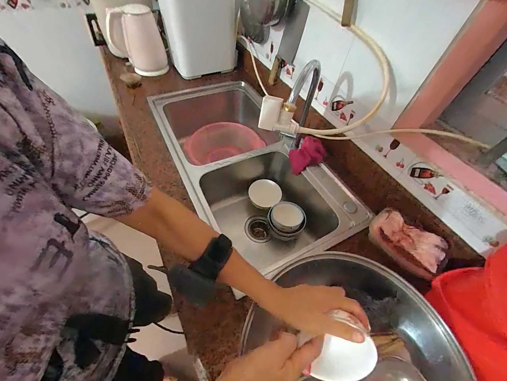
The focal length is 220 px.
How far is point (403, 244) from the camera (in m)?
0.474
